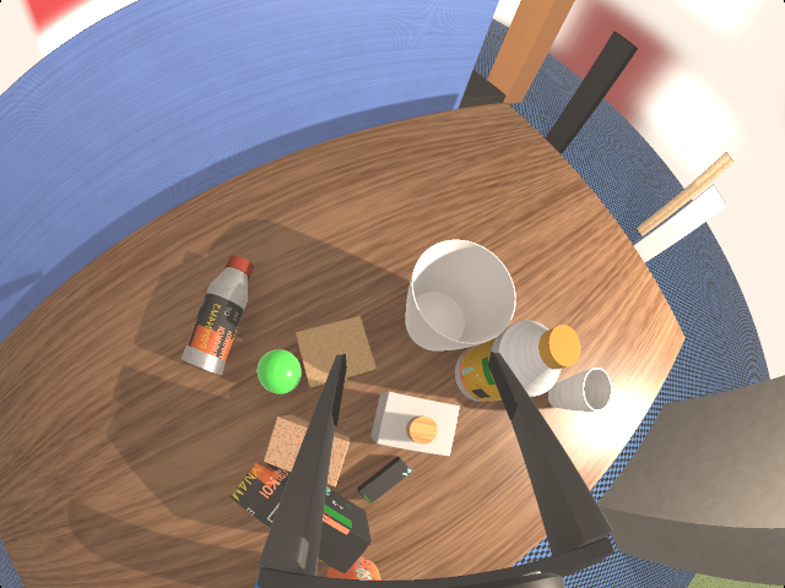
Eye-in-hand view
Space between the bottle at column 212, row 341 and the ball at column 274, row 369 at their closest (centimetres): 3.6
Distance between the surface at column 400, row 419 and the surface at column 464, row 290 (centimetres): 15.3
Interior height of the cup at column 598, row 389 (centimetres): 6.7
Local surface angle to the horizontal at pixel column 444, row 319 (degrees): 0
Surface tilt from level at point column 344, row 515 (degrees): 90
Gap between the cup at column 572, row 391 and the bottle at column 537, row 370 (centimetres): 5.4
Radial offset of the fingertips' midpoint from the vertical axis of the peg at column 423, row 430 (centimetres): 4.7
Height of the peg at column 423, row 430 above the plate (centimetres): 1.4
